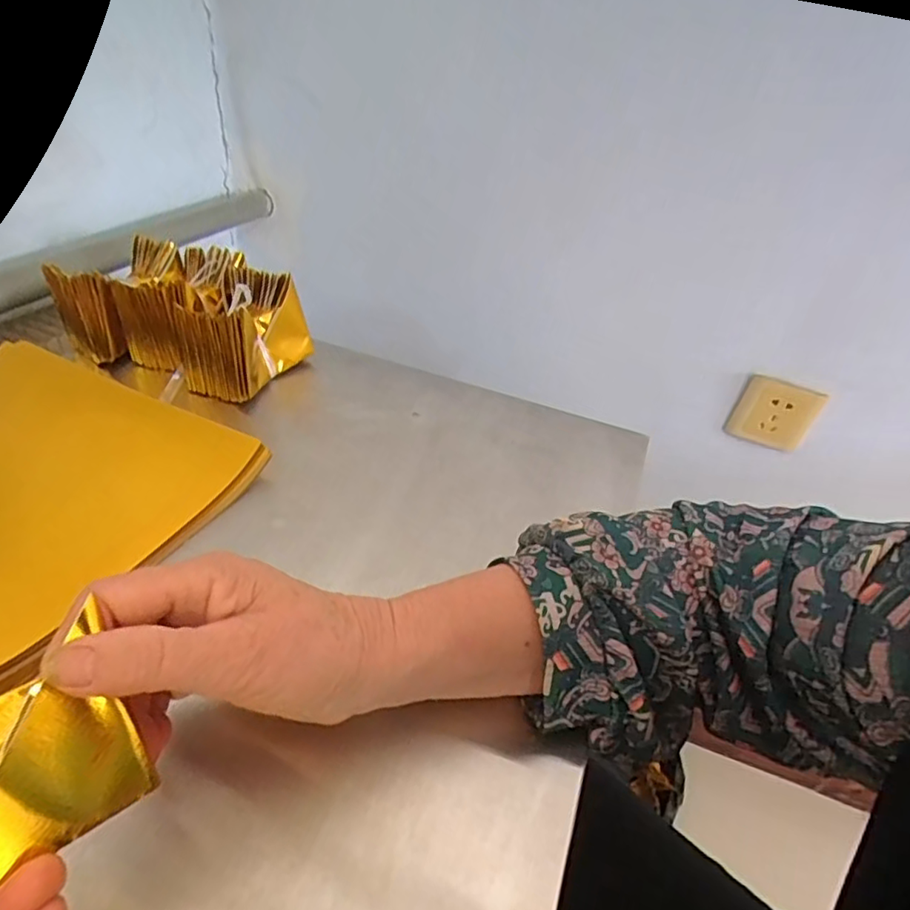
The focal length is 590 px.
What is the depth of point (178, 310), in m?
0.470
